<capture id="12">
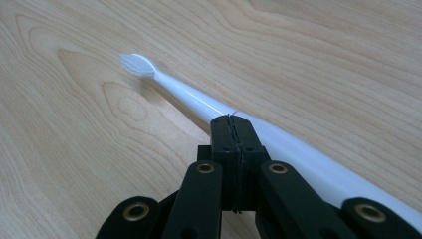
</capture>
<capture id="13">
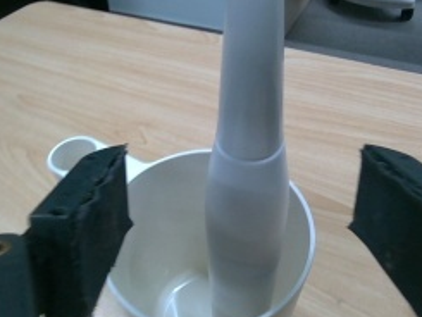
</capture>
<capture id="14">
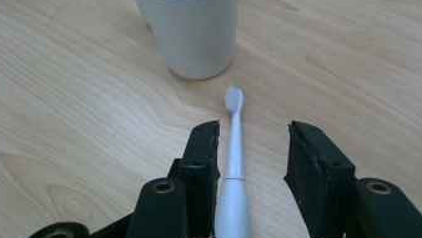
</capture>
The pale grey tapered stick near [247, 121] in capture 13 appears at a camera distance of three inches.
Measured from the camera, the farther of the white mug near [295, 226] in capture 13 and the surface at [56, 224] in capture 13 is the white mug near [295, 226] in capture 13.
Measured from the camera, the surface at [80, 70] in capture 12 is six inches away.
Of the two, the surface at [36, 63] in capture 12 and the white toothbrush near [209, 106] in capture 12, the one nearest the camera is the white toothbrush near [209, 106] in capture 12.
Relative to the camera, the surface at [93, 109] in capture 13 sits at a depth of thirteen inches.
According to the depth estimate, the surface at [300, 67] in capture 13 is fifteen inches from the camera.
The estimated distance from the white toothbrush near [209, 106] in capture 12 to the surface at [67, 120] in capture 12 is four inches.
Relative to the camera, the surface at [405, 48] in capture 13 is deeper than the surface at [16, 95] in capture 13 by forty-three inches.
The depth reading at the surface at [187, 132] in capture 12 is five inches.
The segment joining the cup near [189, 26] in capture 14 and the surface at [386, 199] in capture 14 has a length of seven inches.
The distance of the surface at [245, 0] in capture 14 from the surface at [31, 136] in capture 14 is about ten inches.
